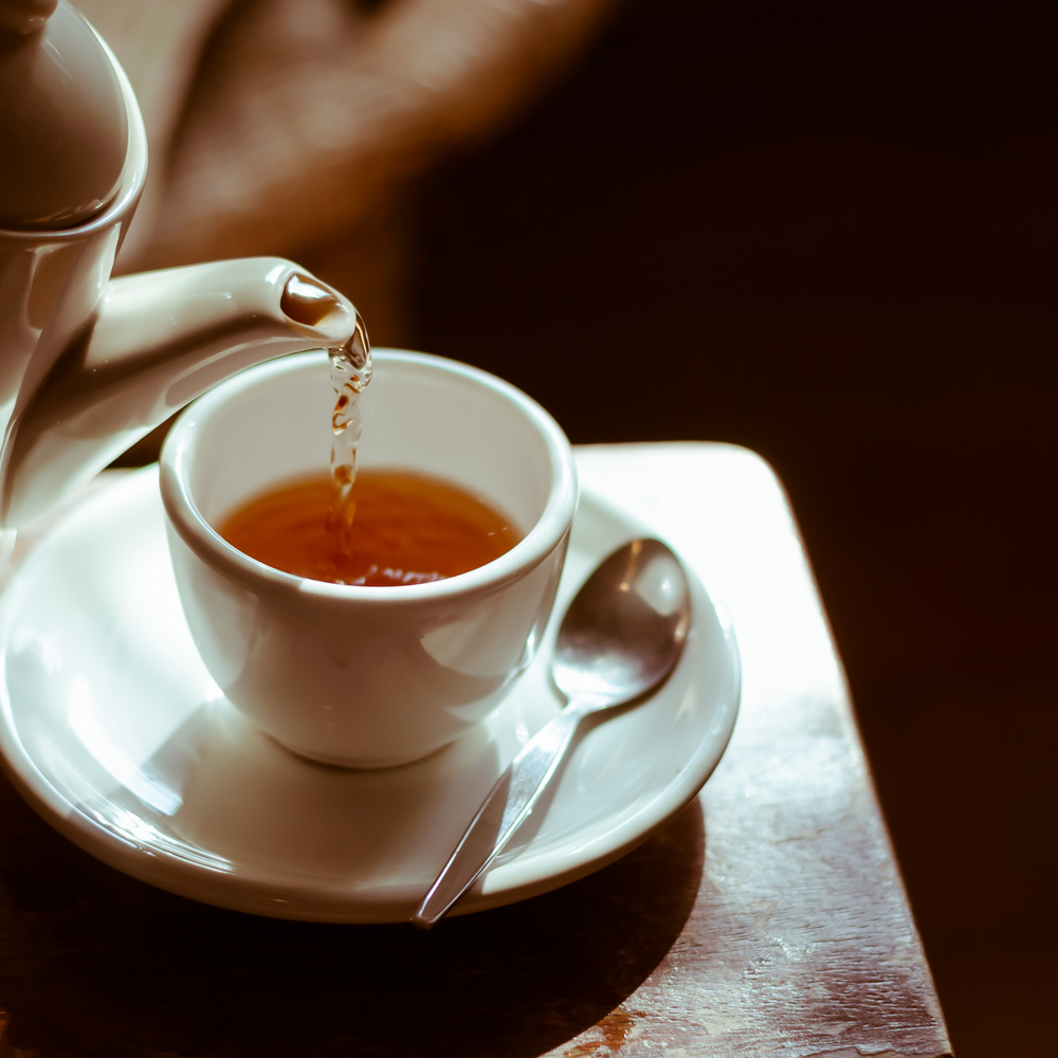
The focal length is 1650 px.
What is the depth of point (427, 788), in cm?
33.4
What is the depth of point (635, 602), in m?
0.375
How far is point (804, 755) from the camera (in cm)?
36.5
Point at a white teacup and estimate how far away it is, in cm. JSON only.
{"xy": [345, 630], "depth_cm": 30.5}
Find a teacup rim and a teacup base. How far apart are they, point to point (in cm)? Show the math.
Teacup rim: at (390, 595), depth ≈ 30.4 cm
Teacup base: at (356, 762), depth ≈ 33.5 cm
Offset across the image ≈ 3.6 cm
Depth offset = 33.5 - 30.4 = 3.1 cm
Straight-line distance = √(offset across the image² + depth offset²) = √(3.6² + 3.1²) = 4.8 cm
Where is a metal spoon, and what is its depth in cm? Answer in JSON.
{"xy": [593, 679], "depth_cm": 36.2}
